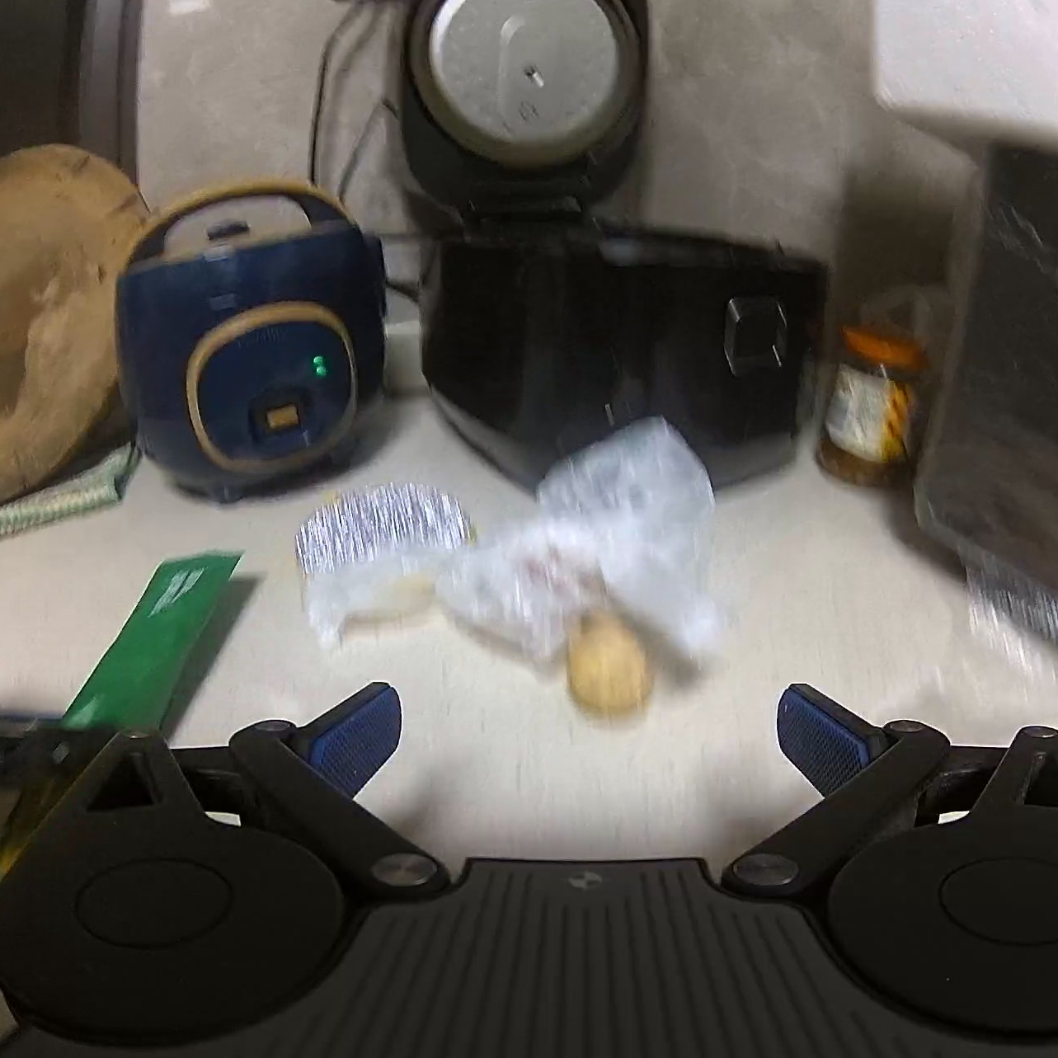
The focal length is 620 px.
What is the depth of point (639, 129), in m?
0.540
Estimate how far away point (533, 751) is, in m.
0.244
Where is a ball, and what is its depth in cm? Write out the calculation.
Location: (608, 659)
Edge pixels: (606, 610), (612, 719)
Span in the image = √((612 − 606)² + (719 − 610)²) = 109 px
Actual span ≈ 4.8 cm
Distance from the camera = focal length × actual span / span in the image = 620 × 4.8 / 109 = 27.3 cm
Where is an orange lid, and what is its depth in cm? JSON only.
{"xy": [884, 348], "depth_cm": 40.1}
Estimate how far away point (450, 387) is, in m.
0.455
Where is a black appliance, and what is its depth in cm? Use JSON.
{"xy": [619, 341], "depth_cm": 33.5}
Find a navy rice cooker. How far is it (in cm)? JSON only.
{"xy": [248, 350], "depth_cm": 32.9}
